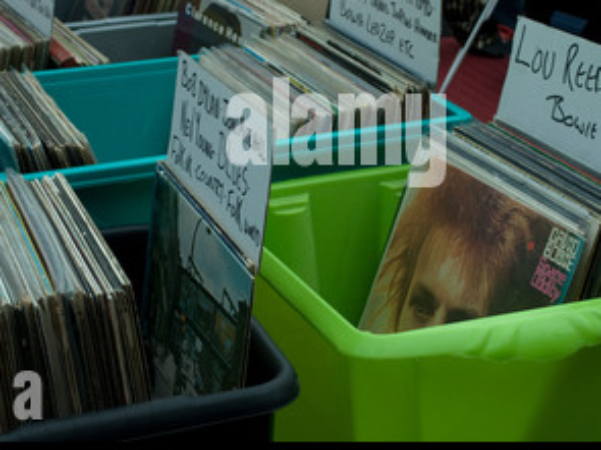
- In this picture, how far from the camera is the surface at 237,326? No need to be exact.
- Approximately 201 cm.
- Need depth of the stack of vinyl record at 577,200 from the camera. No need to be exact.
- About 216 cm.
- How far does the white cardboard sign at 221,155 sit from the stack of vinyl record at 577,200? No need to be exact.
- Roughly 46 cm in a straight line.
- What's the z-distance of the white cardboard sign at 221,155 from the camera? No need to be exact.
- Somewhere near 209 cm.
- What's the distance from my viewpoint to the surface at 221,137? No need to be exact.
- About 210 cm from the camera.
